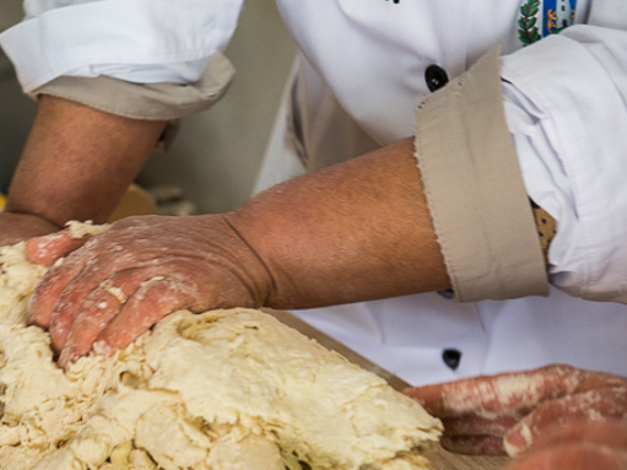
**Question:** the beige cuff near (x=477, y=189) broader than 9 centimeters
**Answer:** No

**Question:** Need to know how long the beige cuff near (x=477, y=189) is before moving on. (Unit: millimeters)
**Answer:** 150 millimeters

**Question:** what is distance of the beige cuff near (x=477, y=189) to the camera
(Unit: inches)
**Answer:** 38.8 inches

